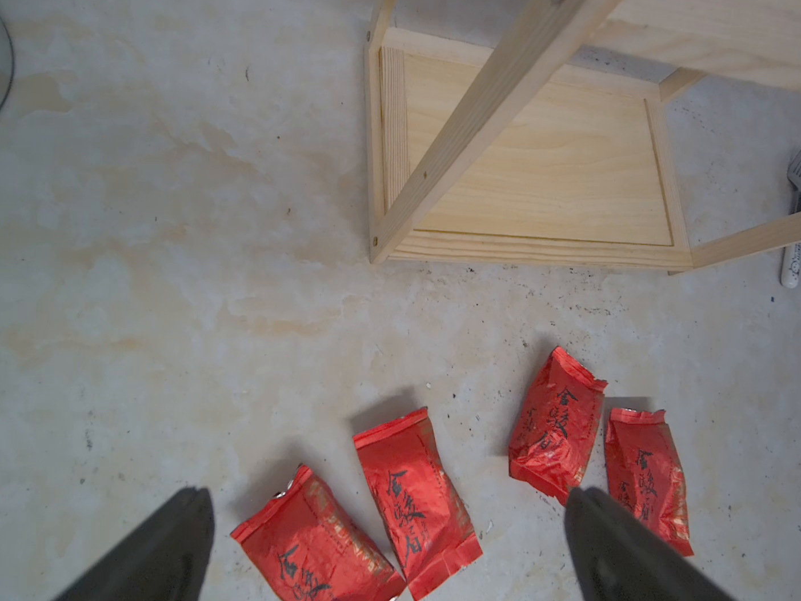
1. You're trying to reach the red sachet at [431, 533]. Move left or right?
right
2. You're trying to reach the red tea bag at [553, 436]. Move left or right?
right
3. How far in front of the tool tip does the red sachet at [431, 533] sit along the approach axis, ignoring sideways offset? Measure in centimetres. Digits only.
9
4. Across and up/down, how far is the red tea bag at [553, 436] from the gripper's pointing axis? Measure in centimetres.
12 to the right / 13 down
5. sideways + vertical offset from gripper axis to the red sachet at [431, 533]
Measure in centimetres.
3 to the right / 16 down
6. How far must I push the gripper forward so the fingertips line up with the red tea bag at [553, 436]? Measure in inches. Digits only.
5
